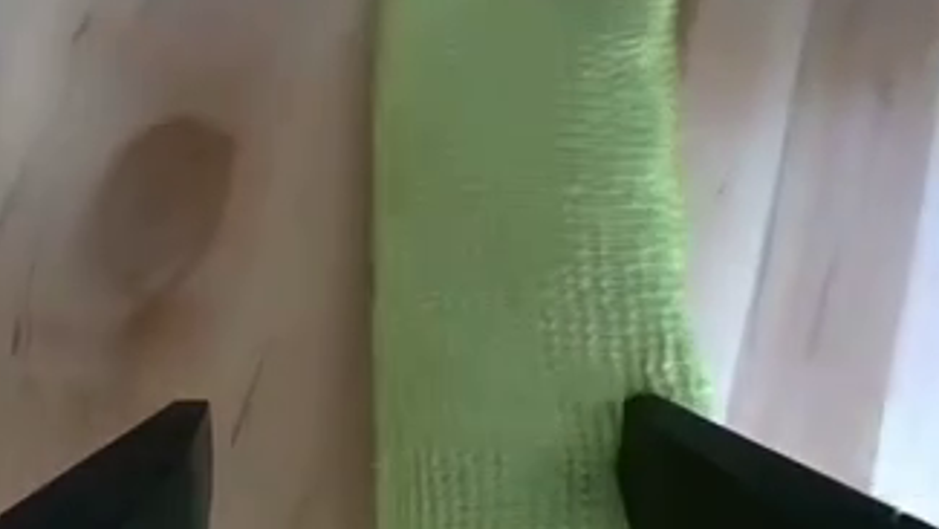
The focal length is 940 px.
How far ahead of the fingertips, in the direction they point, is the roll near <524, 333>? (in centimeters) Roughly is fine. 1cm
In the photo, does the roll near <524, 333> appear to the left of the hand? no
